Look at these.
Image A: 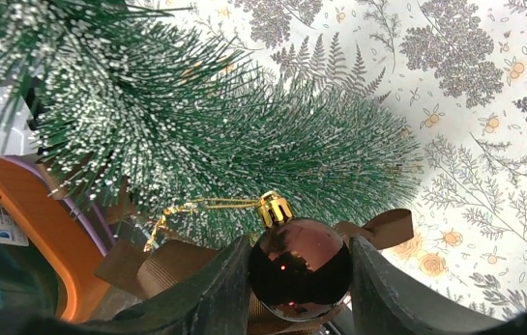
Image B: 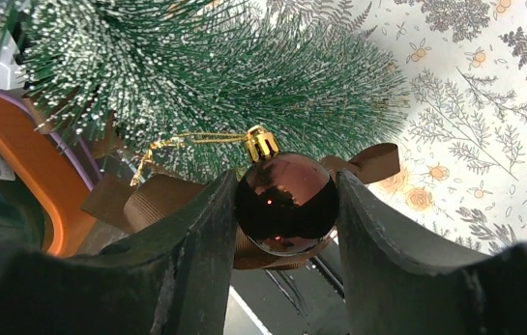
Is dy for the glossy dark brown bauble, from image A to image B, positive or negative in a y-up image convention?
positive
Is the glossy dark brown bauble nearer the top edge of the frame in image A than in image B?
no
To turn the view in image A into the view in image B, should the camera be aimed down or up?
down
